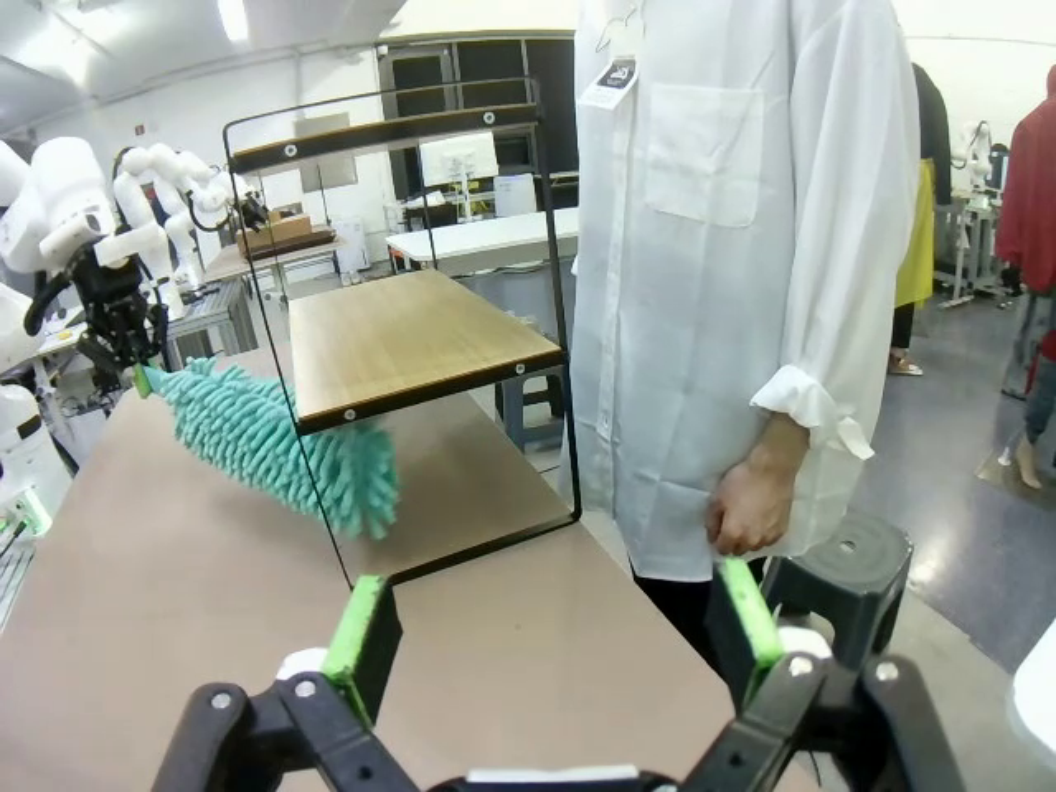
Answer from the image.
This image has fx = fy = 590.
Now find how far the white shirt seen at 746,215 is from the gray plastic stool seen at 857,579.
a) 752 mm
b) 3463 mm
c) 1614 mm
a
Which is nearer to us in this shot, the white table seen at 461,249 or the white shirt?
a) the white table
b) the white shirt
b
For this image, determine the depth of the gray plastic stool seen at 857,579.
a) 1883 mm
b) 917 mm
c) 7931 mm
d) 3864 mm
b
